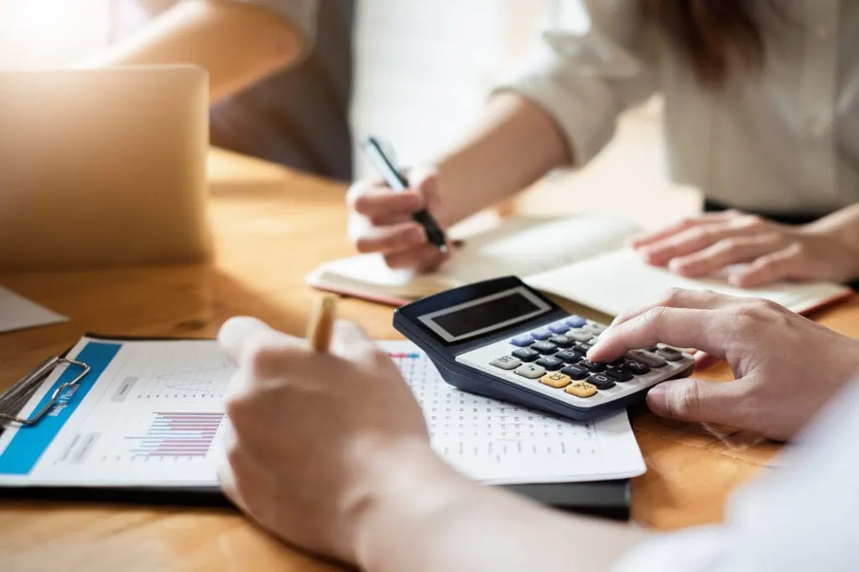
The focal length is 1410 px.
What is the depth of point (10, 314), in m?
0.885
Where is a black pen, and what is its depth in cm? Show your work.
Location: (401, 186)
Opposite edges: (365, 138), (446, 252)
Span in pixels = sqrt((446 - 365)^2 + (252 - 138)^2) = 140 px
Actual span ≈ 9.9 cm
Depth = focal length * actual span / span in pixels = 1410 * 9.9 / 140 = 99.7 cm
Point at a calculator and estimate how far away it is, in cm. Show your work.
Location: (530, 351)
Opposite edges: (393, 315), (687, 374)
Span in pixels = sqrt((687 - 393)^2 + (374 - 315)^2) = 300 px
Actual span ≈ 16.4 cm
Depth = focal length * actual span / span in pixels = 1410 * 16.4 / 300 = 77.1 cm
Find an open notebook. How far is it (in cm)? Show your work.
Location: (552, 266)
Opposite edges: (320, 266), (849, 292)
Span in pixels = sqrt((849 - 320)^2 + (292 - 266)^2) = 530 px
Actual span ≈ 35.7 cm
Depth = focal length * actual span / span in pixels = 1410 * 35.7 / 530 = 95.0 cm
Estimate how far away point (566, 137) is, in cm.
115.9
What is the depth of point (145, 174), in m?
0.950
